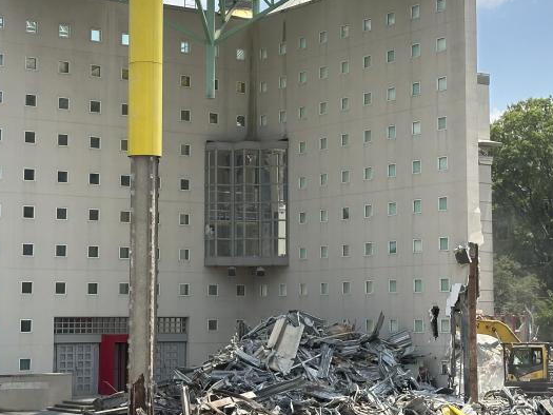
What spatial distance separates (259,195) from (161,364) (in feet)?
29.2

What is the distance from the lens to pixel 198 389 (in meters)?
38.7

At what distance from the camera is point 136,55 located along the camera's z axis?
119 ft

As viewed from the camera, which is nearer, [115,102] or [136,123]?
[136,123]

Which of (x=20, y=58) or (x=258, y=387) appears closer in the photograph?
(x=258, y=387)

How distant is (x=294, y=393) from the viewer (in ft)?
125

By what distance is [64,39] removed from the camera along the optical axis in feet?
160

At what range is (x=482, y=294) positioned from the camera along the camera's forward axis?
5002cm

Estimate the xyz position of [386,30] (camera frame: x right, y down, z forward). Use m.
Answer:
(4.58, -7.42, 46.71)

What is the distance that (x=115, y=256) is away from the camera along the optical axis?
49.5 m

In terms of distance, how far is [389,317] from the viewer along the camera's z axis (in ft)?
148

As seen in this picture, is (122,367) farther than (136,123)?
Yes

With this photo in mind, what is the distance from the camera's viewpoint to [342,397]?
122 ft

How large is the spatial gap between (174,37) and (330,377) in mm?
19042

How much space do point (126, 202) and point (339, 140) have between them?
32.5 ft

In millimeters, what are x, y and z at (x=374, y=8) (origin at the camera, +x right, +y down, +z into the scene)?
(4155, -8422, 47391)

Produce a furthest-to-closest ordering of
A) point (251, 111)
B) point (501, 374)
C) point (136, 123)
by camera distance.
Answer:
point (251, 111)
point (501, 374)
point (136, 123)

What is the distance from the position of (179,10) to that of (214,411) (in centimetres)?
2371

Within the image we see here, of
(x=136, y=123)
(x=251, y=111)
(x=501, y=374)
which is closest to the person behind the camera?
(x=136, y=123)

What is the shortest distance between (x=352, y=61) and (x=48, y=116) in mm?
13294

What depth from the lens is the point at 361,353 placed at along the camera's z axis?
141ft

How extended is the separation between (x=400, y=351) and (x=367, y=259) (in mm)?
4869

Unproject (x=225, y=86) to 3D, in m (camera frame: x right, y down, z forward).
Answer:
(-2.40, -5.72, 52.98)
